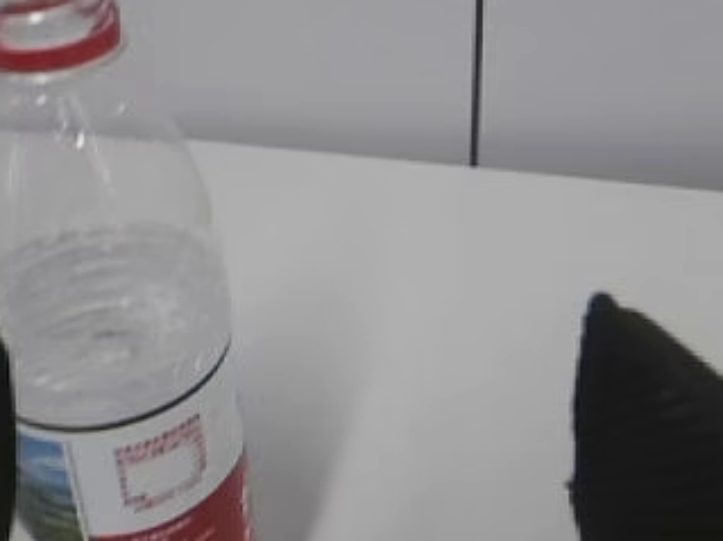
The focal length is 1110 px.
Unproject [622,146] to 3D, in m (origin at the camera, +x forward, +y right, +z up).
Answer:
(0.565, 0.131, 0.063)

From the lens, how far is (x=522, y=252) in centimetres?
50.8

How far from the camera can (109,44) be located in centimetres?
22.5

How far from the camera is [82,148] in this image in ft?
0.763

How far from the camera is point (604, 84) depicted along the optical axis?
54.5 cm

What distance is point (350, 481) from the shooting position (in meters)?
0.403

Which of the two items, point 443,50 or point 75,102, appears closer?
point 75,102

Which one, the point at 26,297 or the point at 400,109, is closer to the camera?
the point at 26,297

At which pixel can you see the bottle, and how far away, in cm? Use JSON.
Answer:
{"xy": [121, 390], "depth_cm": 25.5}

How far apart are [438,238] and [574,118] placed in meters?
0.103

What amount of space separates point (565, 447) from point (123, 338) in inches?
8.33

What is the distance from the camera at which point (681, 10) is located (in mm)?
514

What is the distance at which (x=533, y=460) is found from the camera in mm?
410

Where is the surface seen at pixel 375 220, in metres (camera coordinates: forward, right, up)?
(0.531, 0.006, 0.024)

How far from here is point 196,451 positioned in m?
0.276

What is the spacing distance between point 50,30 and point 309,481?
0.227 meters

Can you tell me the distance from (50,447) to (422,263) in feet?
0.869

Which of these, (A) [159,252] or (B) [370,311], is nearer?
(A) [159,252]
